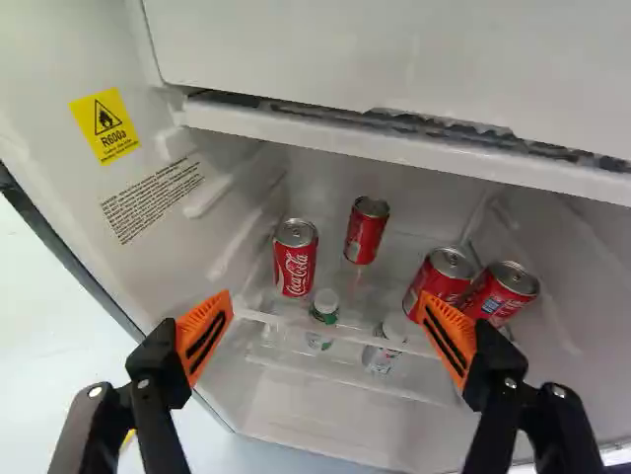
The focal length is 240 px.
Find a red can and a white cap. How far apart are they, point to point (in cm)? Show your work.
Red can: at (294, 239), depth ≈ 28.5 cm
White cap: at (325, 301), depth ≈ 38.4 cm
Difference in the image plane ≈ 10.5 cm
Depth difference = 38.4 − 28.5 = 9.9 cm
Straight-line distance = √(difference in the image plane² + depth difference²) = √(10.5² + 9.9²) = 14.4 cm
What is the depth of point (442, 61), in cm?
11.3
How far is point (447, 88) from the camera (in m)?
0.120
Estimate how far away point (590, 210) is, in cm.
24.3
